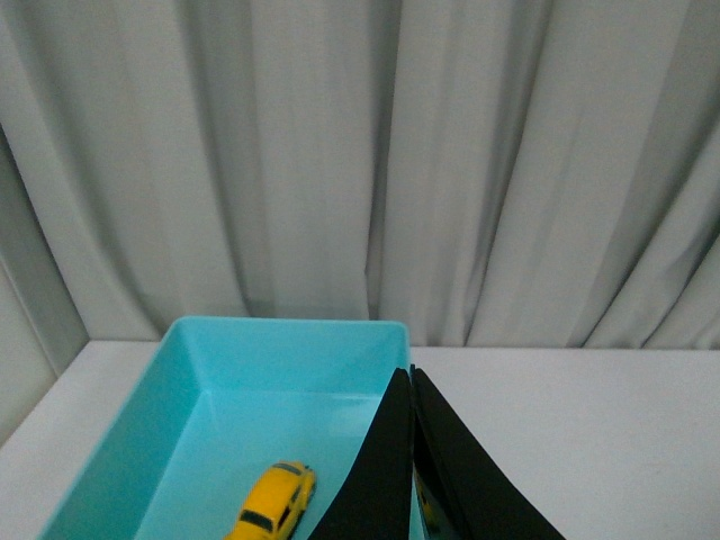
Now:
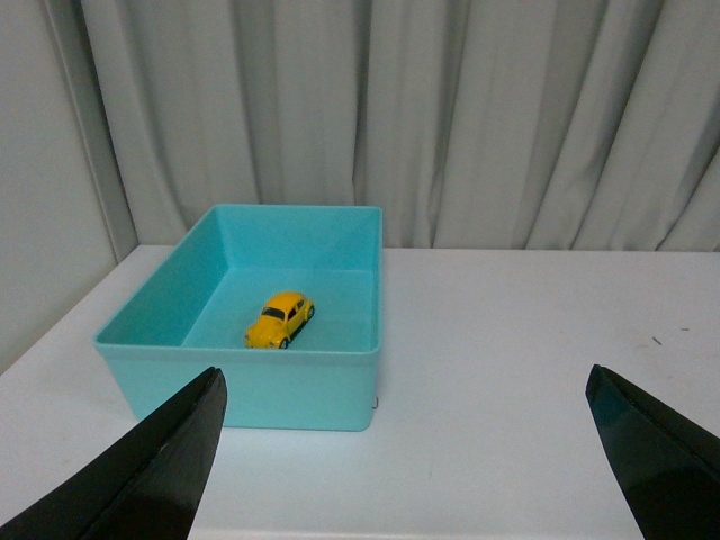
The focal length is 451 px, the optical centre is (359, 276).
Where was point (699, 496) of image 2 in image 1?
on the gripper
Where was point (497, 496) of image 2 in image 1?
out of view
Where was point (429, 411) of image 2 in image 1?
hidden
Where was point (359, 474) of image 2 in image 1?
out of view
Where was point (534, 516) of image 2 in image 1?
out of view
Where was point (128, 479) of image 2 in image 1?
on the gripper
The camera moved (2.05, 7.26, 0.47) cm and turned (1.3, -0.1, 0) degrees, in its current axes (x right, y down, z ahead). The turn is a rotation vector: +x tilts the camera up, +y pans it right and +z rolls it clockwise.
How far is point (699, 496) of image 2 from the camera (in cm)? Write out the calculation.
Same point in image 1: it moves with the camera, so can't triangulate
Depth by eye ≈ 7.2 cm
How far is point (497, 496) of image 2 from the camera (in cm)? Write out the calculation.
Same point in image 1: out of view, so can't triangulate
Depth by eye ≈ 35.4 cm
